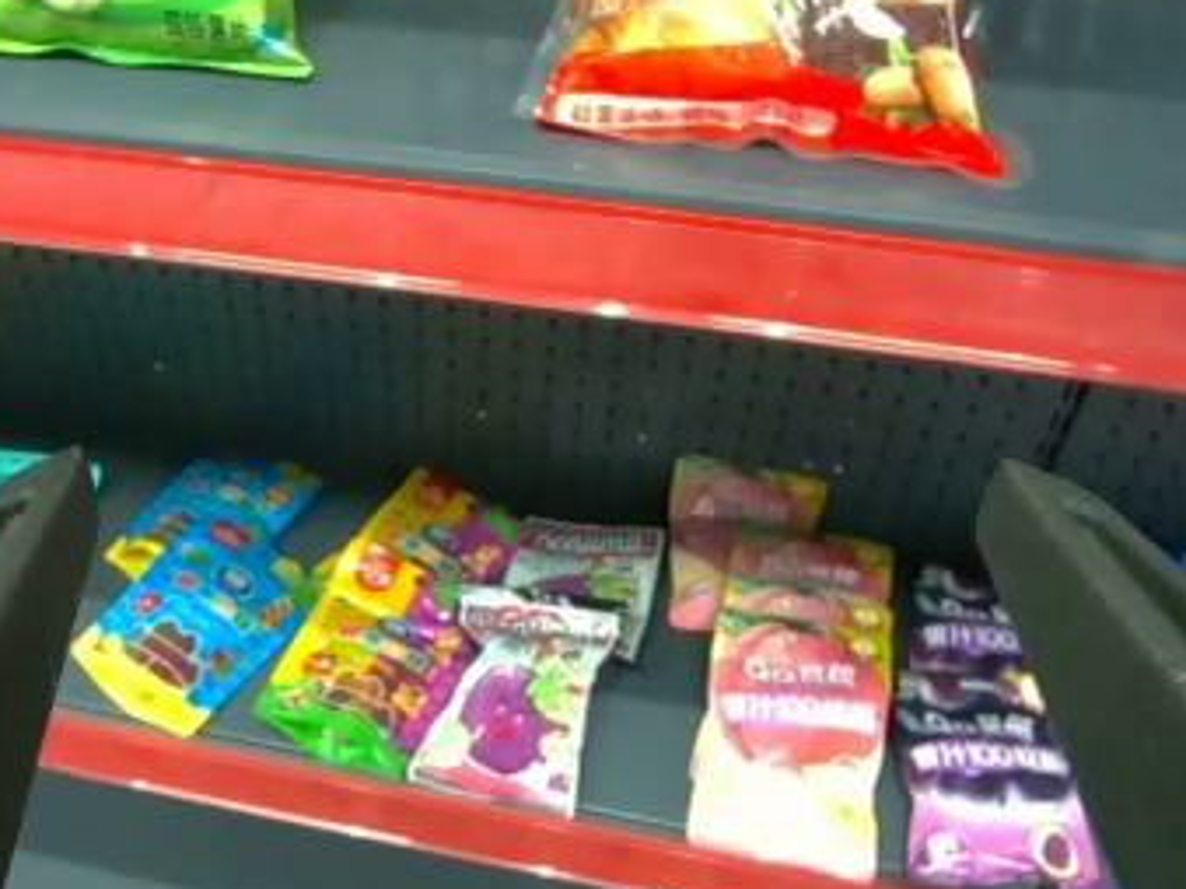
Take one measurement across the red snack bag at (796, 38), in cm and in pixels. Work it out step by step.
Actual size ≈ 15.4 cm
Endpoints: (551, 38), (956, 38)
Size in the image = 956 - 551 = 405 px
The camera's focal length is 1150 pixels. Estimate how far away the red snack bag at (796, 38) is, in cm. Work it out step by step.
Distance = focal length * actual size / size in the image = 1150 * 15.4 / 405 = 43.7 cm
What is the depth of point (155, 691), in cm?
74.3
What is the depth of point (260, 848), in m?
1.094
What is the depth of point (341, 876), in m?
1.073
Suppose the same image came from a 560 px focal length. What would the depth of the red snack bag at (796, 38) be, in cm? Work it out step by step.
Distance = focal length * actual size / size in the image = 560 * 15.4 / 405 = 21.3 cm
